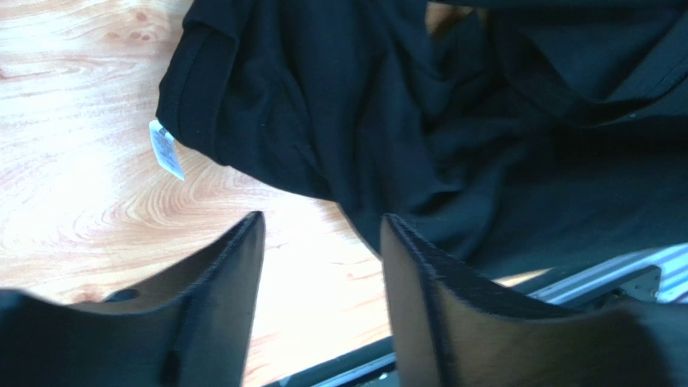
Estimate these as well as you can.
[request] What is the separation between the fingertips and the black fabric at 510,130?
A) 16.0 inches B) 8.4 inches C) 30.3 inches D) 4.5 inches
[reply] B) 8.4 inches
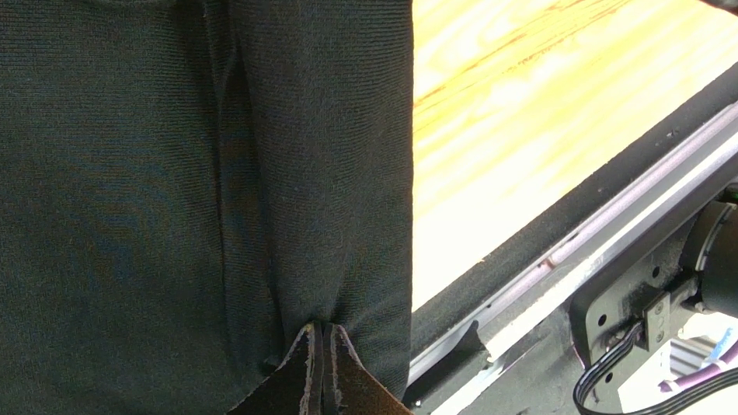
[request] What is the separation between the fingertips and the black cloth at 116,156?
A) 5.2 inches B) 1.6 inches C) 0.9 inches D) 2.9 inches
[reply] D) 2.9 inches
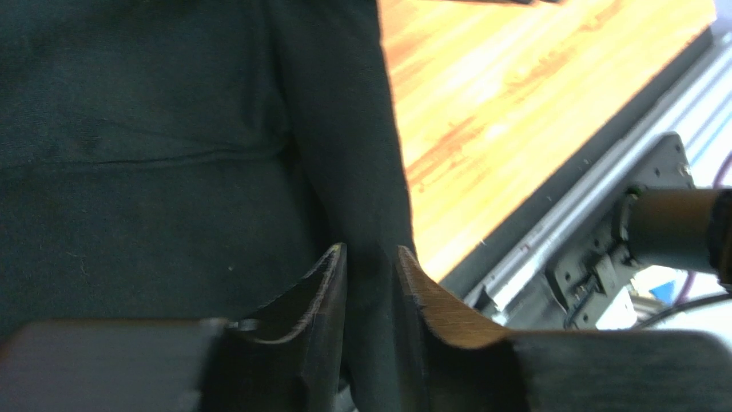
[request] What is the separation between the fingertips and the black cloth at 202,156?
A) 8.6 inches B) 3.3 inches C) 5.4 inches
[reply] B) 3.3 inches
